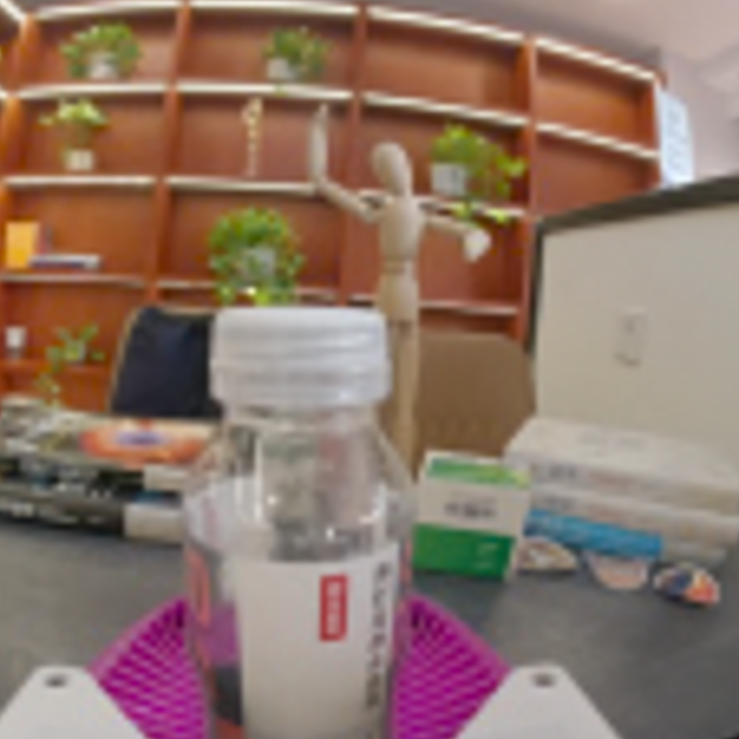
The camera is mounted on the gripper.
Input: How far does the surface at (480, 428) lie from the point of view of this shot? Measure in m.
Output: 1.164 meters
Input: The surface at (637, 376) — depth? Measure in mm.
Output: 943 millimeters
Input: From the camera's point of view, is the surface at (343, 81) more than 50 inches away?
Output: yes
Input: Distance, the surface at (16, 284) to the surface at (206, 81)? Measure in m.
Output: 1.289 meters
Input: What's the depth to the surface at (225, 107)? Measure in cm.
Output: 229.7 centimeters
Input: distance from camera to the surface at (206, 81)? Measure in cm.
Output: 210.5 centimeters
